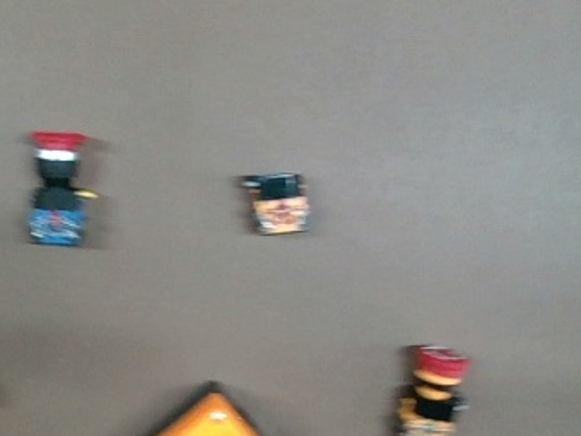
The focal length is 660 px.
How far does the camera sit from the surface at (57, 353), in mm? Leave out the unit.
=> 474
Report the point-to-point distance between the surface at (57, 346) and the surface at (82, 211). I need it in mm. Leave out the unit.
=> 106
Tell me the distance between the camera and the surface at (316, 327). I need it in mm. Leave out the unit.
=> 503
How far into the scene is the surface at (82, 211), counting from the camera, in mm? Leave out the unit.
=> 455
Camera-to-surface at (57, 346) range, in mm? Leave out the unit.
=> 474
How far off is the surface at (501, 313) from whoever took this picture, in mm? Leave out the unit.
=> 525
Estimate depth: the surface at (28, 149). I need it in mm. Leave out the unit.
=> 460
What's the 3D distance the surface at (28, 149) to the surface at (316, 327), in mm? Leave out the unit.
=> 249
